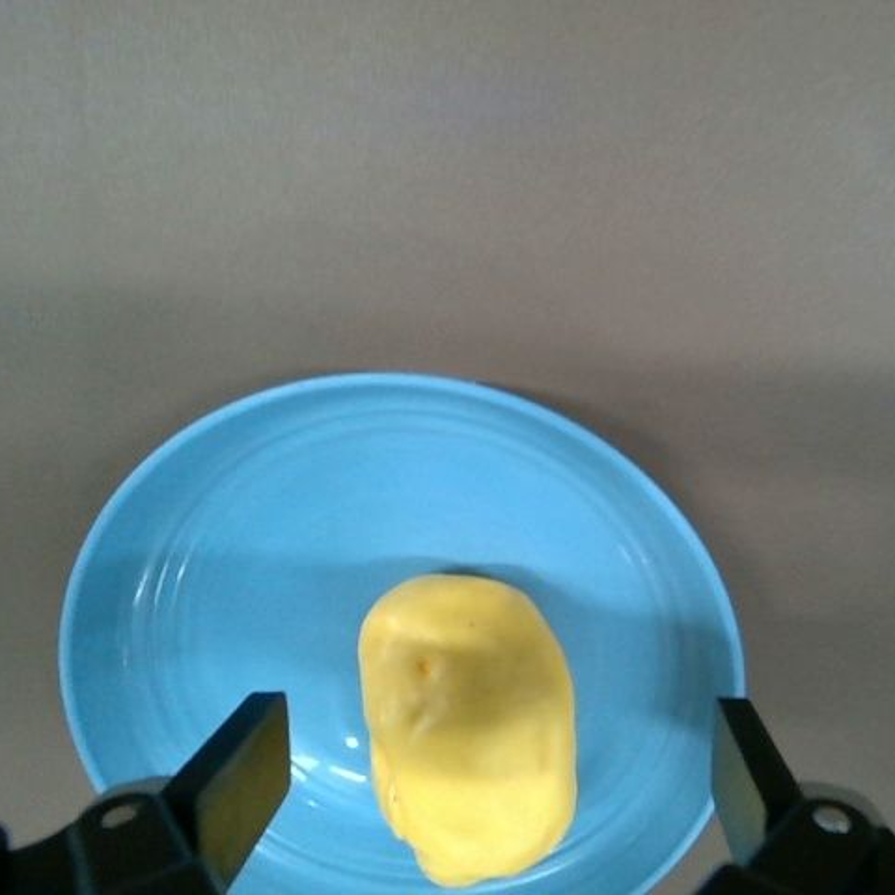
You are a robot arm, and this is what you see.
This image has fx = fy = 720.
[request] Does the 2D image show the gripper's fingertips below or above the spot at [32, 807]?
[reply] The gripper's fingertips appear above the spot at [32, 807] in the 2D image.
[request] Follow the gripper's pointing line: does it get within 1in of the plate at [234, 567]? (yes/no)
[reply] no
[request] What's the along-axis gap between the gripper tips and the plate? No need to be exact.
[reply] Something like 2in.
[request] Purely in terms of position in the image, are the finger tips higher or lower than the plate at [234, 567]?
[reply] In the image, the finger tips appear lower than the plate at [234, 567].
